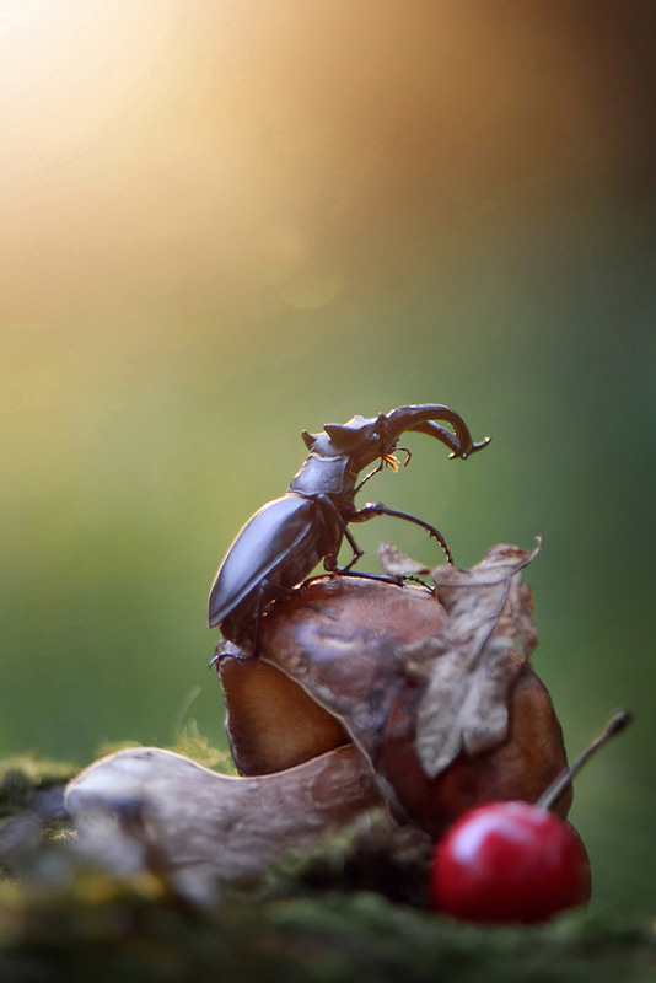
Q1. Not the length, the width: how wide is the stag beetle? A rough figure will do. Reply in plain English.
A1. The stag beetle measures 24 mm across.

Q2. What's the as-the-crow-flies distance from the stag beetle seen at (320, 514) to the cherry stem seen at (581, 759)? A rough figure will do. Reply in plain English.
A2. The vector from the stag beetle seen at (320, 514) to the cherry stem seen at (581, 759) has a length of 73 mm.

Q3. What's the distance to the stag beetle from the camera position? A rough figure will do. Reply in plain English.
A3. The stag beetle has a depth from the camera of 219 mm.

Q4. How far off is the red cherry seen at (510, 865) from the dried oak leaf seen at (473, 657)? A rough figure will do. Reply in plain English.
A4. Straight-line distance, the dried oak leaf seen at (473, 657) to the red cherry seen at (510, 865): 46 mm.

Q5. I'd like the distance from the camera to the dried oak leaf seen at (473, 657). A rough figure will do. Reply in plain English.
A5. Judging by eye, the dried oak leaf seen at (473, 657) is 190 mm from the camera.

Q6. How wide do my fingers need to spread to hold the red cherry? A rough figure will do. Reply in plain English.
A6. The true width of the red cherry is 21 mm.

